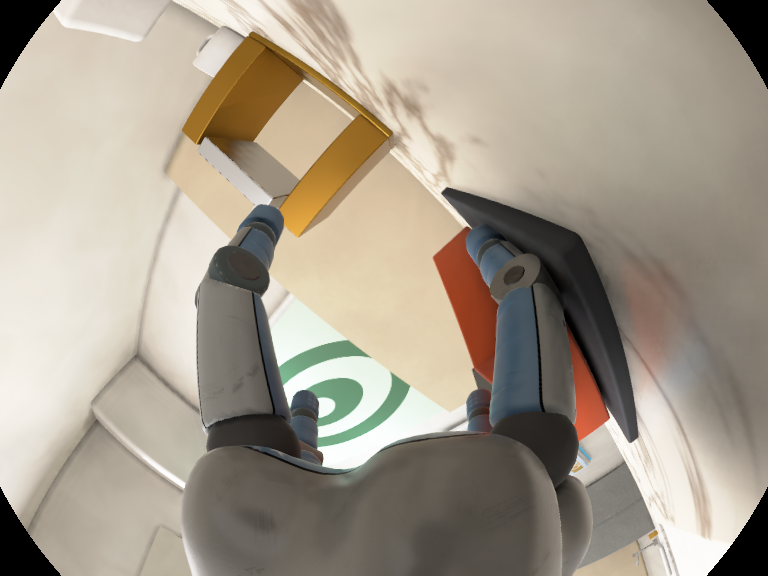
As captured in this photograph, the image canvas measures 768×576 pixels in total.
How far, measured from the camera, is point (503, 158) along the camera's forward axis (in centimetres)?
6.2

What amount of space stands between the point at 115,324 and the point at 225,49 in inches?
51.83

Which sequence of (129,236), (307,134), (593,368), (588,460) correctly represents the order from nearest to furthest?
(593,368)
(307,134)
(129,236)
(588,460)

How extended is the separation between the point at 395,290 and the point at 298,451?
69.2 centimetres

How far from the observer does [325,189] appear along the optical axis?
8.75 inches

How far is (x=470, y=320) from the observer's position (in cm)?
12.1

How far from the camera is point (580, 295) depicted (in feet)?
0.20

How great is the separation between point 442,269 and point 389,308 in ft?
1.91

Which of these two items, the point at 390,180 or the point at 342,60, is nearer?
the point at 342,60

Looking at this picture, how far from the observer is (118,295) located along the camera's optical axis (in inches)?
28.14

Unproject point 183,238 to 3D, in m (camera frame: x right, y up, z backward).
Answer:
(-0.815, 0.201, -0.828)

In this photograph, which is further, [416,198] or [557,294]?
[416,198]

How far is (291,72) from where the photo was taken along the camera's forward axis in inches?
9.06

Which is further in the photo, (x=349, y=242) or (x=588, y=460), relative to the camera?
(x=588, y=460)

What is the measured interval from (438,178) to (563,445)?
238 millimetres

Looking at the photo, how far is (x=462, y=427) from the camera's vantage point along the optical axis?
3.719 feet

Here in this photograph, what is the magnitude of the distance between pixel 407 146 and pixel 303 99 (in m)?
0.52

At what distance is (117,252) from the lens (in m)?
0.58

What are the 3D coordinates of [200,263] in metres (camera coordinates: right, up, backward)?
(-0.743, 0.099, -0.872)

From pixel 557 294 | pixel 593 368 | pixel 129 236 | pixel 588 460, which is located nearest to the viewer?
pixel 557 294

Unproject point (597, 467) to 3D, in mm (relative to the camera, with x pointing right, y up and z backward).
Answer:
(2337, -1965, -1670)

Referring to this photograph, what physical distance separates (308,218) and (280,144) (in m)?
0.50

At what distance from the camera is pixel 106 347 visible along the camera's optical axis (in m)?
0.76
